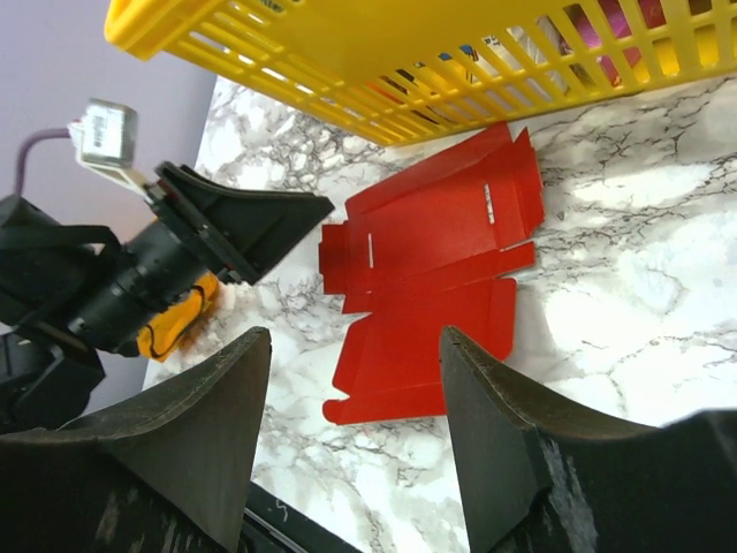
Judge whether point x=136, y=283 lies more than 60 centimeters away from the camera. No.
quick q: point x=487, y=326 farther from cam than point x=296, y=114? No.
Can you tell how far point x=251, y=17 is from the camera? [centimeters] 25.1 centimeters, roughly.
